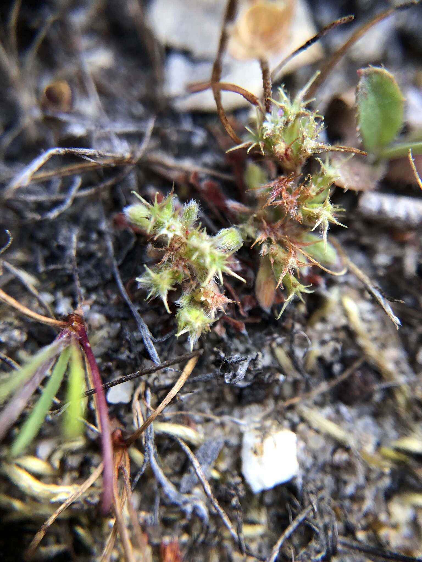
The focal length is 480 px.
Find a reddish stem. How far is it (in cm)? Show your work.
Location: (102, 413)
Opposite edges: (78, 316), (107, 513)
Size in the image = √((107 − 78)² + (513 − 316)²) = 199 px
Physical size ≈ 1.4 cm
Depth = focal length × physical size / size in the image = 480 × 1.4 / 199 = 3.4 cm
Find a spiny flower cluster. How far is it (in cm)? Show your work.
Location: (289, 199)
Opposite edges: (279, 316), (316, 75)
Size in the image = √((316 − 279)² + (316 − 75)²) = 244 px
Physical size ≈ 2.0 cm
Depth = focal length × physical size / size in the image = 480 × 2.0 / 244 = 3.9 cm
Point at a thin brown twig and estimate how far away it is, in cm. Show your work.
Location: (62, 151)
Opposite edges: (5, 188), (129, 155)
Size in the image = √((129 − 5)² + (188 − 155)²) = 128 px
Physical size ≈ 1.1 cm
Depth = focal length × physical size / size in the image = 480 × 1.1 / 128 = 4.1 cm
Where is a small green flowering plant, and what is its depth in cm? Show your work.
Location: (186, 262)
Opposite edges: (156, 196), (209, 328)
Size in the image = √((209 − 156)² + (328 − 196)²) = 142 px
Physical size ≈ 1.1 cm
Depth = focal length × physical size / size in the image = 480 × 1.1 / 142 = 3.7 cm
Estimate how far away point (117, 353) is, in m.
0.04
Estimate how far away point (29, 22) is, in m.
0.05
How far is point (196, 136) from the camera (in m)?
0.05
